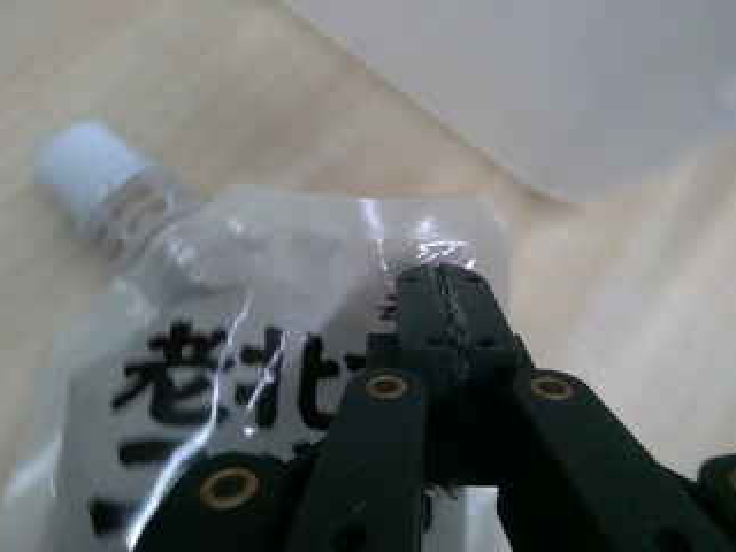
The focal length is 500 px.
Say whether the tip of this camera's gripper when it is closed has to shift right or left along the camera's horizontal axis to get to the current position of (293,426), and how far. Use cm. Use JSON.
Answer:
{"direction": "left", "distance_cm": 2.9}

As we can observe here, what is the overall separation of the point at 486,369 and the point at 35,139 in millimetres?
112

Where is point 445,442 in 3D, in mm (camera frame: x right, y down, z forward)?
(12, 26, 77)

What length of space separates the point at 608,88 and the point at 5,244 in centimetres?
15.4

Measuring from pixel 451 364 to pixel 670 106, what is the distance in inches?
4.53

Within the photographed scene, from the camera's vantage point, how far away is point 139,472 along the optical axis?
8.3cm

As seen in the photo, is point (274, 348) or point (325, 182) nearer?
point (274, 348)

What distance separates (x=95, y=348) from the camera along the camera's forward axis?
0.09 meters

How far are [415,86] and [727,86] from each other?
0.316 ft

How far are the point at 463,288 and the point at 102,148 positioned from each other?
84 mm

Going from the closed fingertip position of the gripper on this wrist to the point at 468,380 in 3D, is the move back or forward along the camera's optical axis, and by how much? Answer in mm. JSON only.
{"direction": "back", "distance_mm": 38}

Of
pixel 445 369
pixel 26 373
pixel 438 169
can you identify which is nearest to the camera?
pixel 445 369

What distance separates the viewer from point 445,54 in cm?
13.2

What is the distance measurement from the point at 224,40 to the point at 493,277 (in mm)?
90

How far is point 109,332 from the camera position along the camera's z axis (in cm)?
9.0

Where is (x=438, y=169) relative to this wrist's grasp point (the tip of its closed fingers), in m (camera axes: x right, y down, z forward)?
(0.002, -0.034, 0.012)

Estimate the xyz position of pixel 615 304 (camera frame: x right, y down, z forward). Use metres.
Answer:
(0.061, 0.007, 0.120)

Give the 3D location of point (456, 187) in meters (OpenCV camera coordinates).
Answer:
(0.022, -0.022, 0.124)

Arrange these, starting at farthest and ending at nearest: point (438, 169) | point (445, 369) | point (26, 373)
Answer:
point (438, 169) → point (26, 373) → point (445, 369)

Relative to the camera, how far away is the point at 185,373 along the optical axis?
0.09 meters

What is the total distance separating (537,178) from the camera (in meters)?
0.12

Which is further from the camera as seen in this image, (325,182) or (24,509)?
(325,182)

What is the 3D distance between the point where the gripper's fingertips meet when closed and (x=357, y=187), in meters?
0.04

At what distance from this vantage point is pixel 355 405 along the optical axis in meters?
0.07

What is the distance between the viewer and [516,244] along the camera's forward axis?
0.399 feet

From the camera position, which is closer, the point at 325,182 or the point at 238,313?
the point at 238,313

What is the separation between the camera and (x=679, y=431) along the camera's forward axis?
113 millimetres
